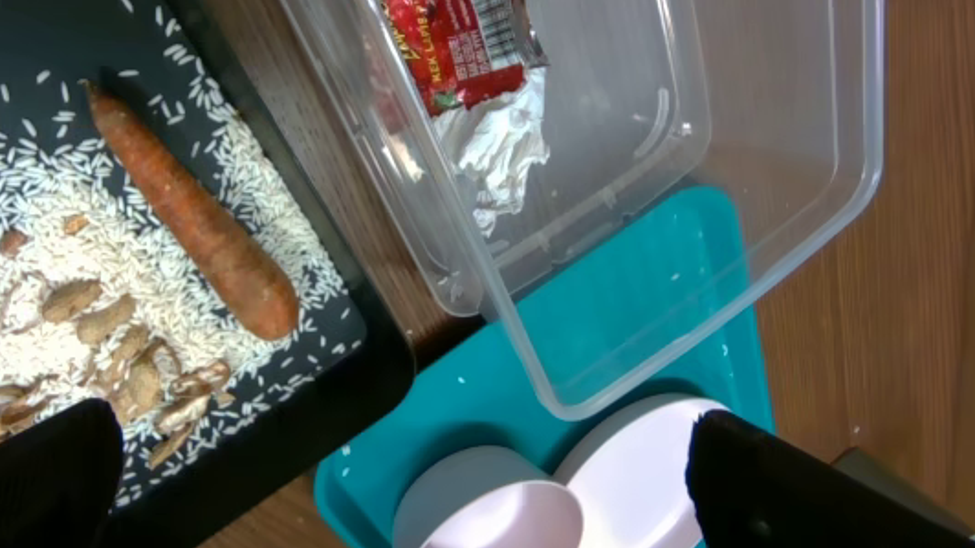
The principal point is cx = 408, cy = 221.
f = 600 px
With axes x right, y down, z forward, give the vector in inches that goes from the camera to the carrot. (-2.7, 0.7, 9.6)
